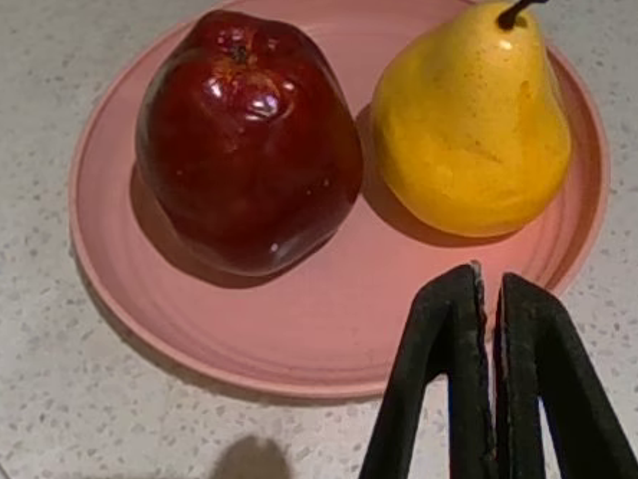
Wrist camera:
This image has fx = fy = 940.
Question: Planning a pinch grasp: is the yellow pear narrower than the 40 millimeters finger gap?
Answer: No.

Question: Check whether the width of the red apple is under 30 millimeters.
Answer: No.

Question: What is the distance between the yellow pear at (470, 127) and the pink plate at (290, 335), measured point to point in millimeters?
Answer: 94

Question: What depth does the camera see the yellow pear at in millimeters?
Answer: 313

